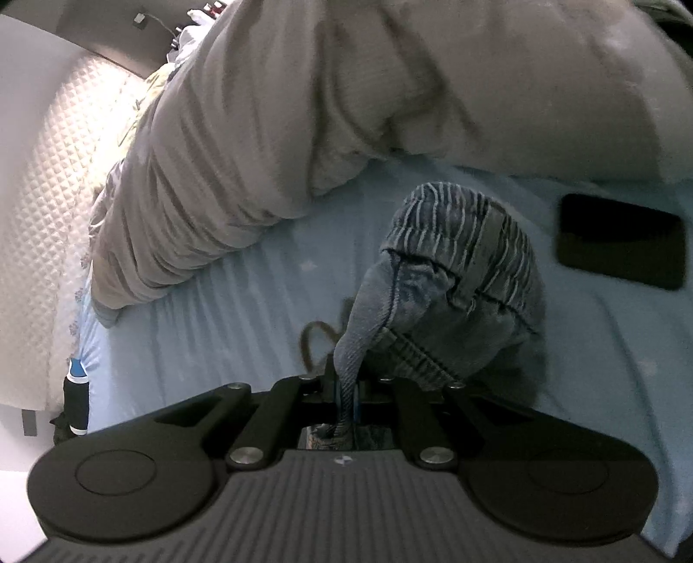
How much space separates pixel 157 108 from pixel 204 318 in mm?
342

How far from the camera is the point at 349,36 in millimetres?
191

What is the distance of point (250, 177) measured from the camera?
0.290 meters

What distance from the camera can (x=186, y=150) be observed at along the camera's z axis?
290mm

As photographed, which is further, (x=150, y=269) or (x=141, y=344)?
(x=141, y=344)

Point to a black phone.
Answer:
(622,241)

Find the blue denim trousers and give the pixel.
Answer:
(451, 303)

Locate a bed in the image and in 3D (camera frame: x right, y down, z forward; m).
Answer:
(225, 321), at (-0.178, 0.061, 0.471)

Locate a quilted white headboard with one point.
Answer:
(39, 243)

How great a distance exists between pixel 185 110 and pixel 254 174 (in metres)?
0.107

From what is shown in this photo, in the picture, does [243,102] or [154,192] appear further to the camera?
[154,192]

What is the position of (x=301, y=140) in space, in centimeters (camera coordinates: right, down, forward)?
(-3.4, -11.9, 25.2)

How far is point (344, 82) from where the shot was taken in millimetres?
214

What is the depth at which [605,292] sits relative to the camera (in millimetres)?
212

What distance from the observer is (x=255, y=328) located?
0.431m

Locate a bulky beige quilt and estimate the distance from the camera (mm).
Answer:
(347, 108), 230 mm

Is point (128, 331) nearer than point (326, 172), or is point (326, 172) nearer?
point (326, 172)

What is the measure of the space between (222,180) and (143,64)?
5.337 ft

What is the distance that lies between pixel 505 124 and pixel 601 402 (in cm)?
24.6

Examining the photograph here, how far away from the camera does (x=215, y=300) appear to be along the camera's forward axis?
0.494 metres

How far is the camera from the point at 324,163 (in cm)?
28.1

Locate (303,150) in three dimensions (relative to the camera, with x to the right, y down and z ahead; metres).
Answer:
(-0.033, -0.112, 0.261)
